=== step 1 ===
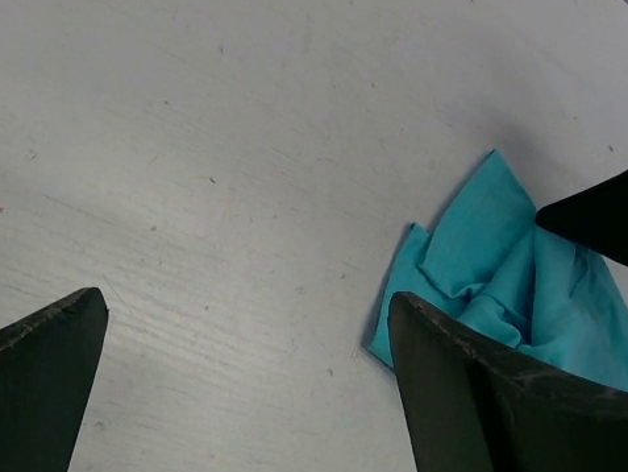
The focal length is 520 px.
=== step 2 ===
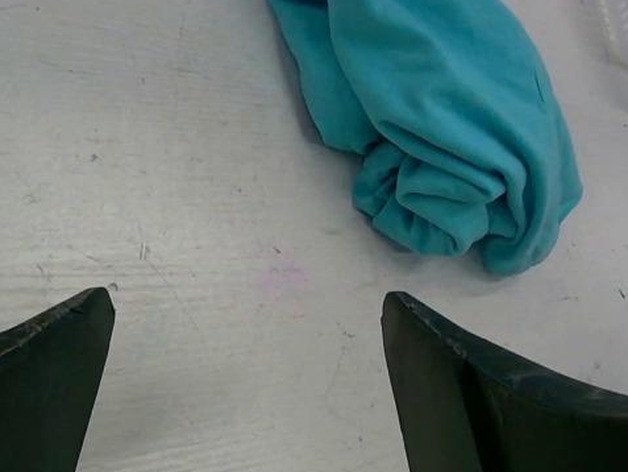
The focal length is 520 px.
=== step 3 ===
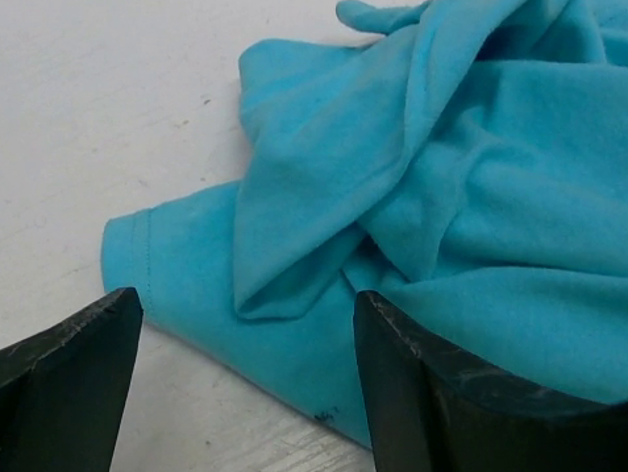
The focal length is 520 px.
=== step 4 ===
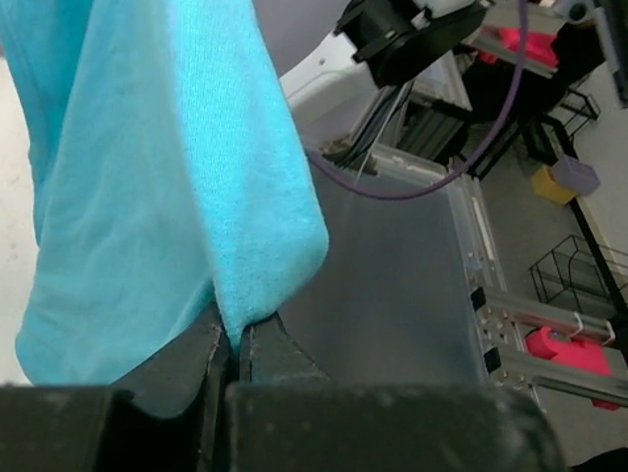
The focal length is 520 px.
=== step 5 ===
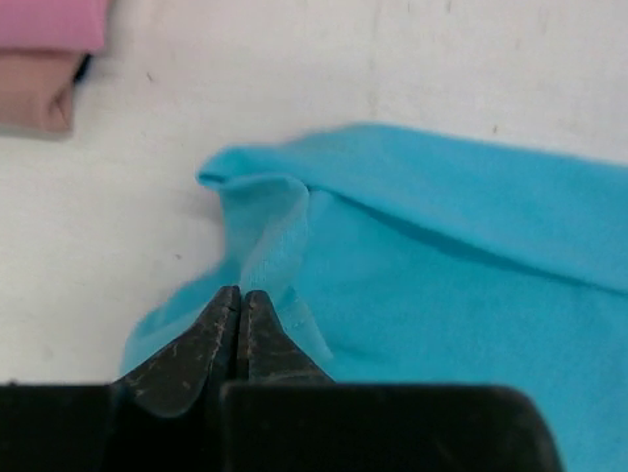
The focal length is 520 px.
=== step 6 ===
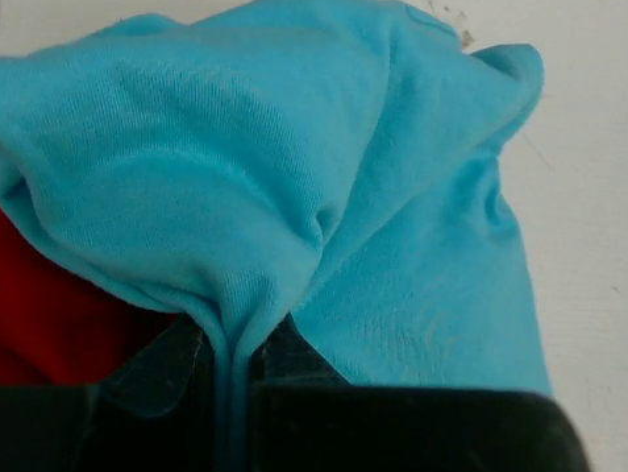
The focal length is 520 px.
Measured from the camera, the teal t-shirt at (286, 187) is 13 centimeters away.
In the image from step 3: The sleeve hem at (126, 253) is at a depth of 19 centimeters.
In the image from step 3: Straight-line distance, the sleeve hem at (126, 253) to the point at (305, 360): 8 centimeters.
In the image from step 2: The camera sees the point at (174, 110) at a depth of 24 centimeters.
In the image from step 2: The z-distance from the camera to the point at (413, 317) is 12 centimeters.
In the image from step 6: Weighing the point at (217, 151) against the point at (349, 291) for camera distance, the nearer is the point at (217, 151).
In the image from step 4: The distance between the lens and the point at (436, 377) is 73 centimeters.
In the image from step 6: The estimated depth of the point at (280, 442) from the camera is 3 centimeters.
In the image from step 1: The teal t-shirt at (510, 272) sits 36 centimeters from the camera.
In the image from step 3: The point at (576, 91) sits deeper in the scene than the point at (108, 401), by 4 centimeters.
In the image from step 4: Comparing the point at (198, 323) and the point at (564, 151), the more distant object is the point at (564, 151).
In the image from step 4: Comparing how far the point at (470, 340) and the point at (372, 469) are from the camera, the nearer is the point at (372, 469).
